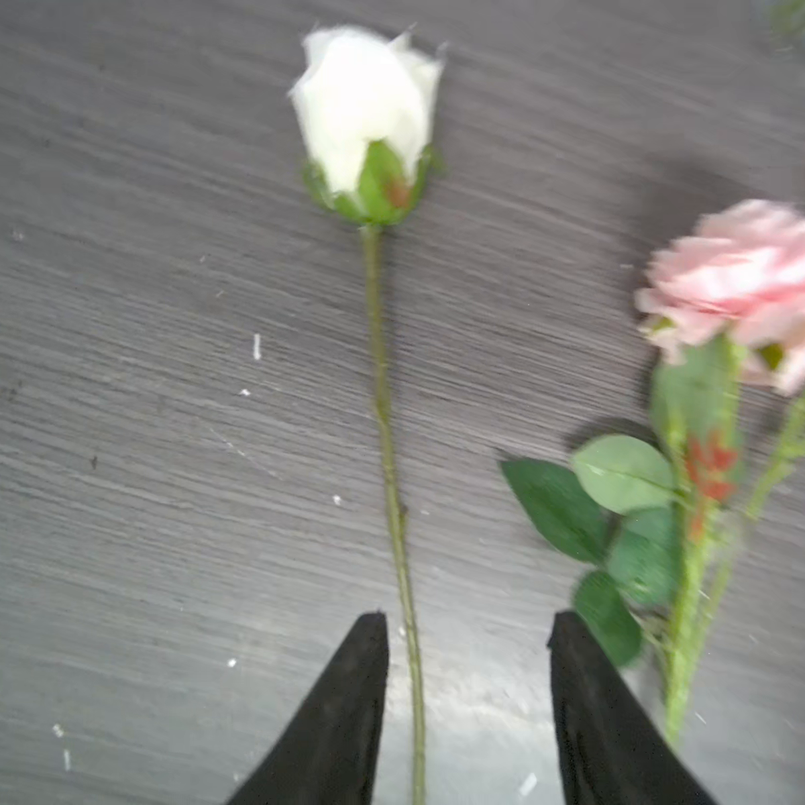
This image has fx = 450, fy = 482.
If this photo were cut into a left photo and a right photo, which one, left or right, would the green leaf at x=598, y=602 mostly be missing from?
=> left
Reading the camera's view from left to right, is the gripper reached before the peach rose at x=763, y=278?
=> yes
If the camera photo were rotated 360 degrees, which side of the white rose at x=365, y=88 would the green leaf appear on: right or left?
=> right
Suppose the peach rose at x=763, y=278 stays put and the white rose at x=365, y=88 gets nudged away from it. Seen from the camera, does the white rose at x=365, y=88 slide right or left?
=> left
